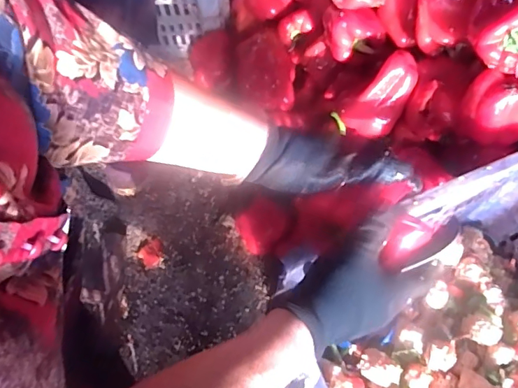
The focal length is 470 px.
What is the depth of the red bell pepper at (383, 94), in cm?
65.3
